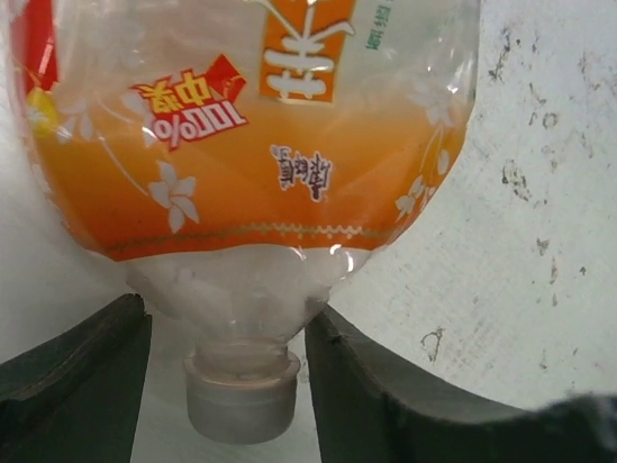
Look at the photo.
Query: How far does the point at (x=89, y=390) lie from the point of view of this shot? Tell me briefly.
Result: Somewhere near 8.9 cm.
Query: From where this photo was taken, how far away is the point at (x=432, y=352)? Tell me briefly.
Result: Estimated at 21.2 cm.
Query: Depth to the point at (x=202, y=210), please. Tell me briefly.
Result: Depth: 9.2 cm.
